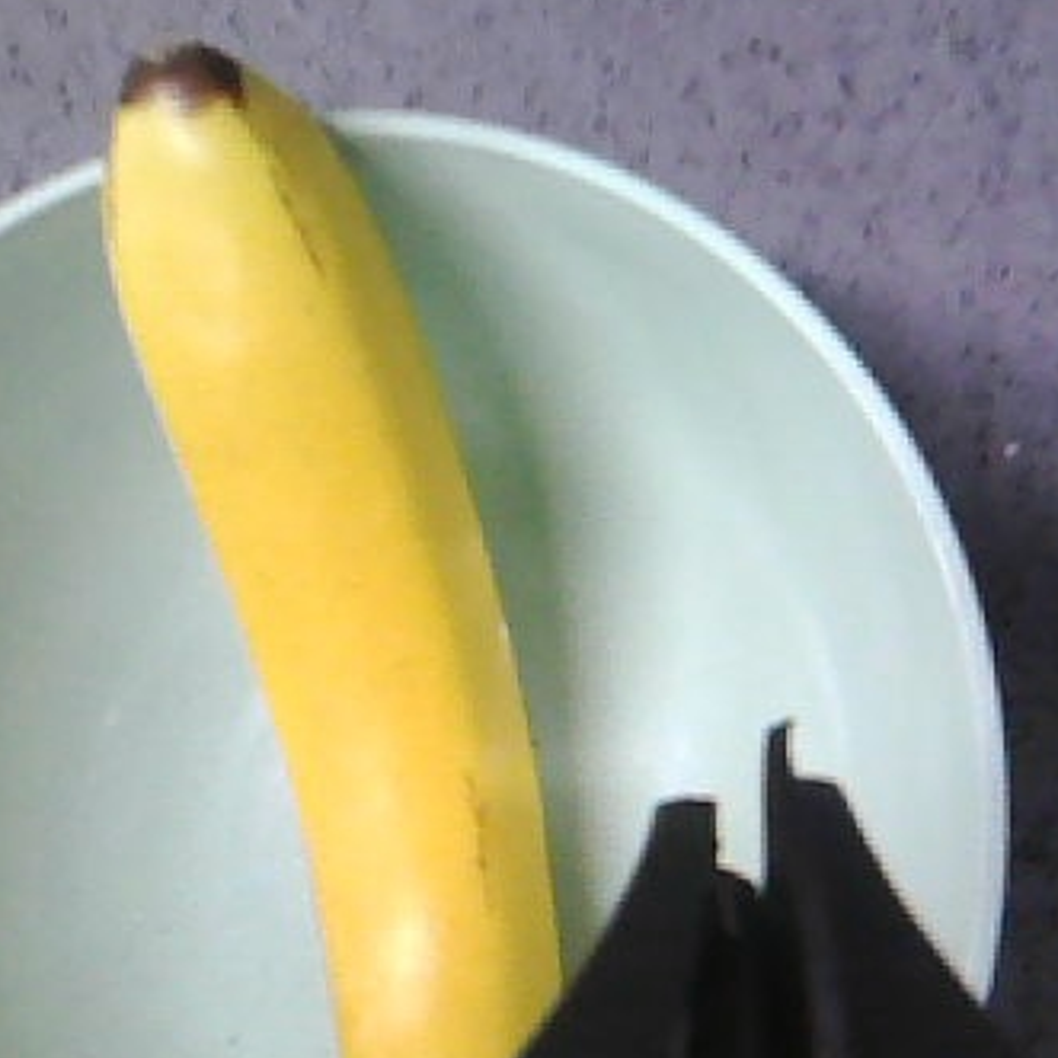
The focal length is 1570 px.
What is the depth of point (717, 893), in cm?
9.7
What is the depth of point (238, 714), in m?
0.30
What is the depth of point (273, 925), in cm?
29.1
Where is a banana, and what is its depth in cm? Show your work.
Location: (263, 298)
Endpoints: (243, 631), (487, 563)
Size in the image = sqrt((487 - 243)**2 + (631 - 563)**2) = 253 px
Actual size ~ 3.8 cm
Depth = focal length * actual size / size in the image = 1570 * 3.8 / 253 = 23.6 cm
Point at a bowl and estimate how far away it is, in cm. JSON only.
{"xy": [20, 1030], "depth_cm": 26.6}
